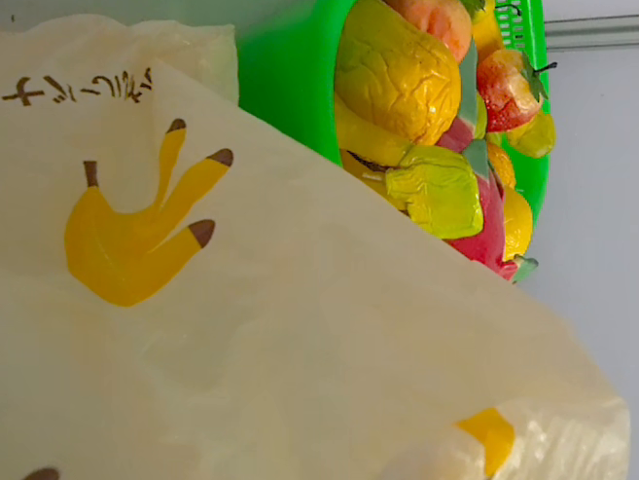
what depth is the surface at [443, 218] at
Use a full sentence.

Looking through the camera, the surface at [443, 218] is about 28.3 cm away.

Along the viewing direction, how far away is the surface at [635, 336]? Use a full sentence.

From the lens, the surface at [635, 336] is about 76.3 cm away.

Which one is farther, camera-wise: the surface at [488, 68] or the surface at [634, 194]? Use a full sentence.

Of the two, the surface at [488, 68] and the surface at [634, 194], the farther is the surface at [634, 194].

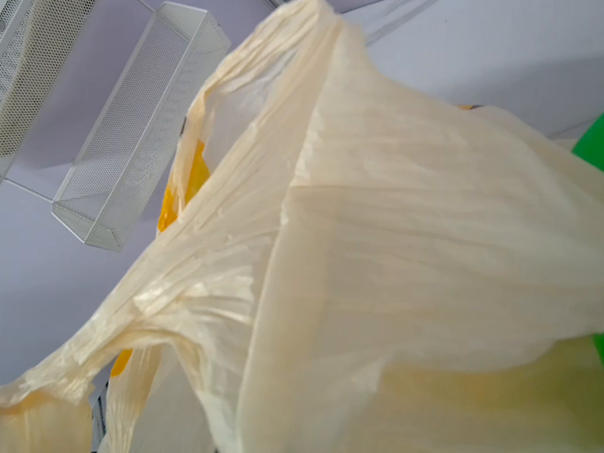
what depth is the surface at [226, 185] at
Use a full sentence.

Looking through the camera, the surface at [226, 185] is about 9.4 cm away.

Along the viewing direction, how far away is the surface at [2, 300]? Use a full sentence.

From the lens, the surface at [2, 300] is about 53.6 cm away.

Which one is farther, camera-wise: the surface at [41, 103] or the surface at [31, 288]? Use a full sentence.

Of the two, the surface at [41, 103] and the surface at [31, 288], the farther is the surface at [31, 288].

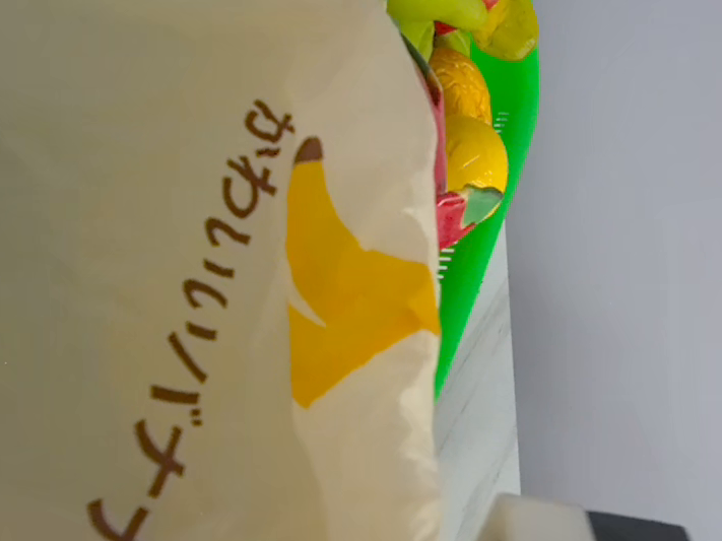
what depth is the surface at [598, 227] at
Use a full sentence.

Looking through the camera, the surface at [598, 227] is about 73.5 cm away.

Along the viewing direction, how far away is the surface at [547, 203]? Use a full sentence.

From the lens, the surface at [547, 203] is about 76.6 cm away.

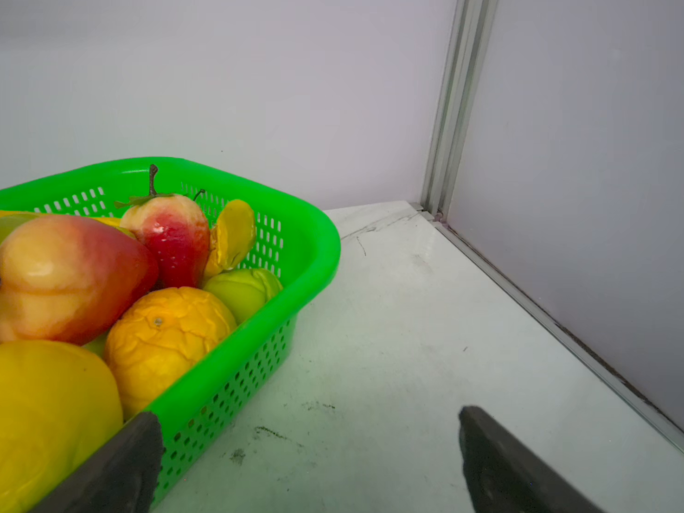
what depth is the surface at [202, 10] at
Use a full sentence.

Looking through the camera, the surface at [202, 10] is about 29.0 cm away.

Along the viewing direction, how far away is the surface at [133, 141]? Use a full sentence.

From the lens, the surface at [133, 141] is about 32.5 cm away.

